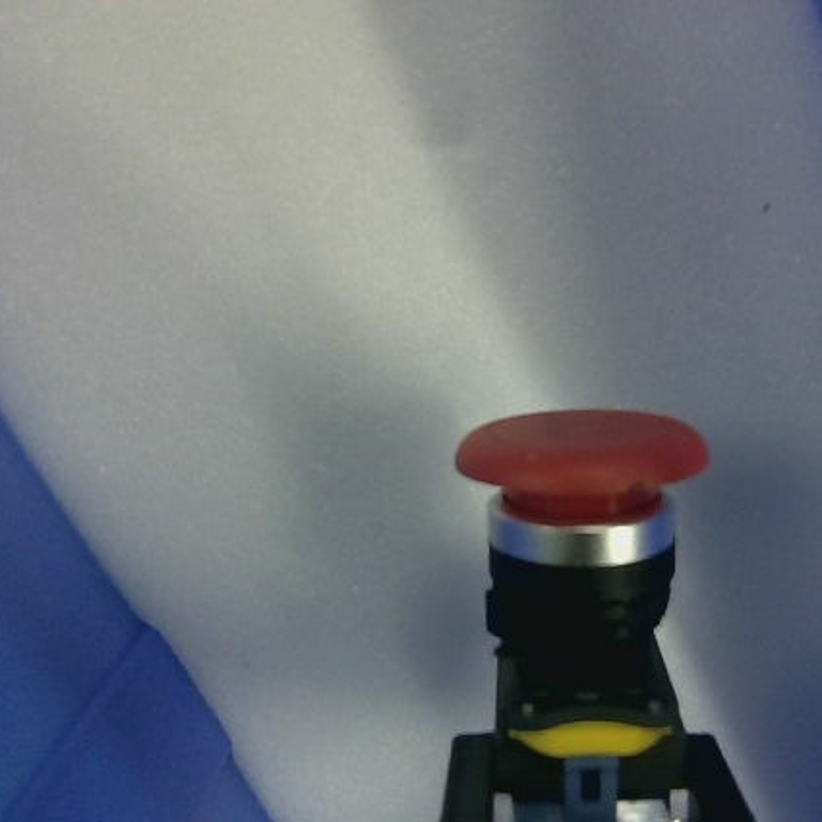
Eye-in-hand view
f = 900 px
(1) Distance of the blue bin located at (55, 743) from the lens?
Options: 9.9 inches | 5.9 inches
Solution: 5.9 inches
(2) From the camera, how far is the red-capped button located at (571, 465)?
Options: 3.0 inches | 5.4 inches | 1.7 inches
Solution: 5.4 inches
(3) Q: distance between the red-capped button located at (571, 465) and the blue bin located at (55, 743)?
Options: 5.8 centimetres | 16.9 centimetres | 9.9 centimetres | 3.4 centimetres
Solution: 9.9 centimetres
